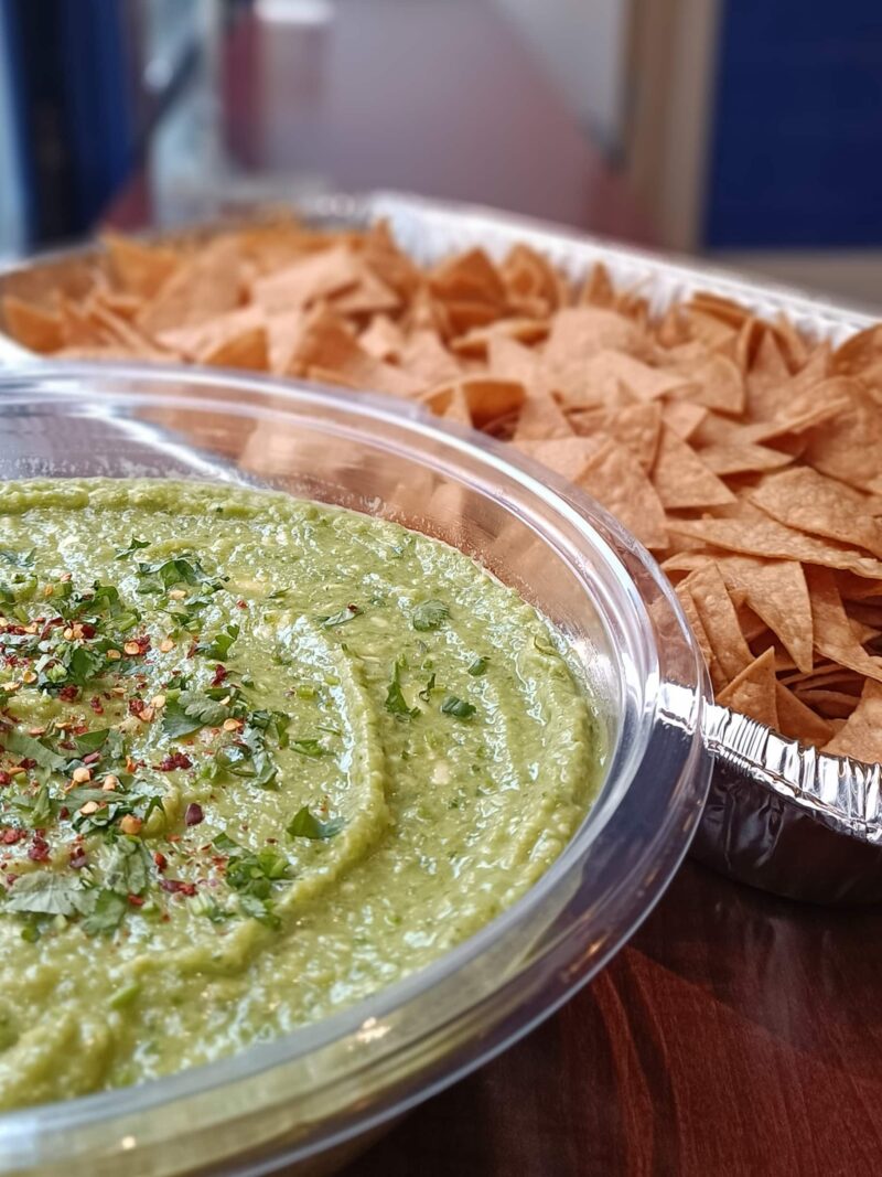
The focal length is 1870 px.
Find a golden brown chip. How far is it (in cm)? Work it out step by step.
Pixel: (719, 621)
Edge pixels: (701, 568), (737, 675)
Size in pixels = √((737 - 701)² + (675 - 568)²) = 113 px
Real size ≈ 4.0 cm
Depth = focal length · real size / size in pixels = 1870 · 4.0 / 113 = 66.2 cm
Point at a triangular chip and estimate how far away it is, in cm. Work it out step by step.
Pixel: (626, 493)
Edge pixels: (595, 453), (665, 546)
Size in pixels = √((665 - 595)² + (546 - 453)²) = 116 px
Real size ≈ 4.5 cm
Depth = focal length · real size / size in pixels = 1870 · 4.5 / 116 = 72.5 cm
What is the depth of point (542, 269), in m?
0.969
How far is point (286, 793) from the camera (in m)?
0.598
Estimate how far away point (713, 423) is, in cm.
78.9
